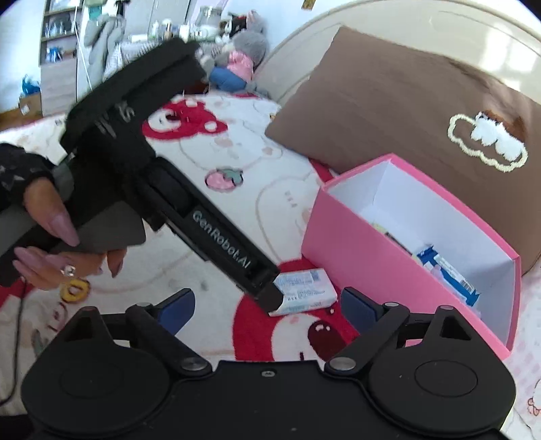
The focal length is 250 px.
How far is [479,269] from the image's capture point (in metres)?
0.300

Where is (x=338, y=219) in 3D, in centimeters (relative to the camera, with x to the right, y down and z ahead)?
(7.5, -1.6, 25.6)

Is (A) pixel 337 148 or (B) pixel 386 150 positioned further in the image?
(A) pixel 337 148

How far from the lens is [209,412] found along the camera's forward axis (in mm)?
41

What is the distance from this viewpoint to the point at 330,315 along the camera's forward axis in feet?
0.888

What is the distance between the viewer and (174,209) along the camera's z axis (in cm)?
11.1

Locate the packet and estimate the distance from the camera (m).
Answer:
(304, 290), 0.267 m

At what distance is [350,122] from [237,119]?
300 millimetres

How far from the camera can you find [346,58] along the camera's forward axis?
1.469 ft

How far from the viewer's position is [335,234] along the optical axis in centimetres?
26.8

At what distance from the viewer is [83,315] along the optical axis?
0.069 meters

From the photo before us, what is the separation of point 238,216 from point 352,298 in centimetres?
26.3

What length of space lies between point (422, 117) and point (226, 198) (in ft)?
1.188

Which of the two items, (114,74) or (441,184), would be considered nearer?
(114,74)

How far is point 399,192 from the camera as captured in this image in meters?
0.380

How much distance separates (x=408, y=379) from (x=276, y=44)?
1195mm

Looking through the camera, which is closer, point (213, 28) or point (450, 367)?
point (450, 367)

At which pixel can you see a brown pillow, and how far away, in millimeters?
[405, 112], 358 millimeters

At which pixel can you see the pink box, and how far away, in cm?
(372,264), 24.3 cm

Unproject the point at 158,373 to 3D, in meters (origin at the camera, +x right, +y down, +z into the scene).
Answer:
(-0.026, 0.033, 0.049)
